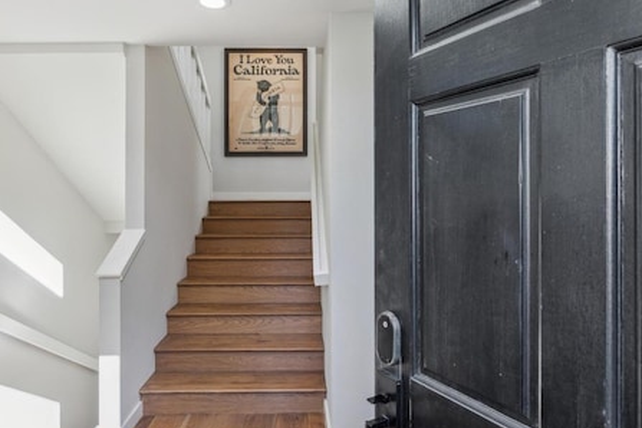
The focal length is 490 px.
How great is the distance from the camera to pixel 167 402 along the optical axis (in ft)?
9.48

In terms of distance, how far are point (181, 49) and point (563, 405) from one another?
365 centimetres

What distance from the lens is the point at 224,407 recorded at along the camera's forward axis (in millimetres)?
2884

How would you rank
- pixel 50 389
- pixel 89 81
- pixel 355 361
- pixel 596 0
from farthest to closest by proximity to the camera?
pixel 50 389
pixel 89 81
pixel 355 361
pixel 596 0

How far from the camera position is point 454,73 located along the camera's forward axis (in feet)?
2.48

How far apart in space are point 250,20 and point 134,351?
1912mm

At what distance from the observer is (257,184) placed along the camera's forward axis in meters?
5.39

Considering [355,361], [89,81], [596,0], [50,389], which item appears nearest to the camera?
[596,0]

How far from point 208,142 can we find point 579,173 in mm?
4630

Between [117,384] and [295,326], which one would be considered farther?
[295,326]

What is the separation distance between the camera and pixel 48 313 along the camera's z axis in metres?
3.62

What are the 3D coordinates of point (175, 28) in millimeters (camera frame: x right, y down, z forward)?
(-756, -970, 2523)

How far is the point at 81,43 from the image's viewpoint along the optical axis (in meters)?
2.71

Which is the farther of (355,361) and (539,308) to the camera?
(355,361)

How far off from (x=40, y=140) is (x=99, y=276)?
151 cm

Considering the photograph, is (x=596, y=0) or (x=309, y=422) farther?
(x=309, y=422)

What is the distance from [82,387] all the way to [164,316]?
1321 mm

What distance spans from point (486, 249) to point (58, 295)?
3.81m

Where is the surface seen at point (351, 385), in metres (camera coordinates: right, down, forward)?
(0.15, 0.86, 2.47)

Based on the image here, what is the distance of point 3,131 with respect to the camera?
3.11m

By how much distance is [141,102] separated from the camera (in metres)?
2.81

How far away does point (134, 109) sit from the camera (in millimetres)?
2806

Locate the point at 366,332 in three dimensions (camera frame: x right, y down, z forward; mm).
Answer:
(232, 598, 2483)
